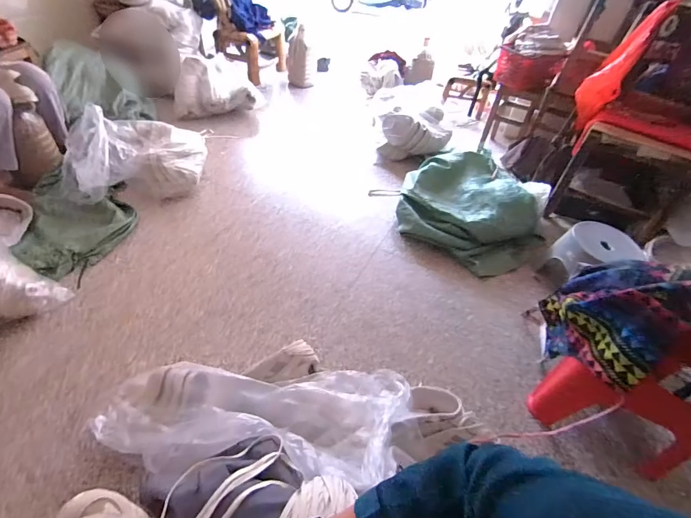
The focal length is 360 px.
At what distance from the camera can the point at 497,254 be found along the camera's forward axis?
137.2 cm

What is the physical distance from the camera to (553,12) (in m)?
1.955

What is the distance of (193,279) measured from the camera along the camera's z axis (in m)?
1.260

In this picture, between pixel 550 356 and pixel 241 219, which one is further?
pixel 241 219

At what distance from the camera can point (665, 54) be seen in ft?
5.572

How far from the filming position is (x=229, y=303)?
3.985 ft

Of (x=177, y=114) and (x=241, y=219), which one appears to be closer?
(x=241, y=219)

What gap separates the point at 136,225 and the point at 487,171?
1.506 metres

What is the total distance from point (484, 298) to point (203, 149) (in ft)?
4.475

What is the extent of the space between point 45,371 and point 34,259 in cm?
44.2

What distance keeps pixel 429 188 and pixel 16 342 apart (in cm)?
151.6

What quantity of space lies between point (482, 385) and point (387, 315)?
35.9cm

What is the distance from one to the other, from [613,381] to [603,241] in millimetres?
665

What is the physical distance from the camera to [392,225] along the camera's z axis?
157.9cm

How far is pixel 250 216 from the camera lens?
1.522 meters

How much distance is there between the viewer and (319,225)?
5.058 feet

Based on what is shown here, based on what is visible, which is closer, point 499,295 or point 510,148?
point 499,295

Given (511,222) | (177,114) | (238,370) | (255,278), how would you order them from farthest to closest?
(177,114) → (511,222) → (255,278) → (238,370)

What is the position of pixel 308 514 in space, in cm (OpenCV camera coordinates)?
(-4.6, 31.6, 44.5)

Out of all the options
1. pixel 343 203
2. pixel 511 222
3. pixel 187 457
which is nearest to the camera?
pixel 187 457

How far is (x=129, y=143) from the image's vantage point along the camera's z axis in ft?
4.887

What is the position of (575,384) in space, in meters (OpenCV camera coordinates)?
(0.570, 0.311, 0.889)

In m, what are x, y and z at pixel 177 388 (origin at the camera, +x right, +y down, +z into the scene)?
(-0.394, 0.302, 0.840)
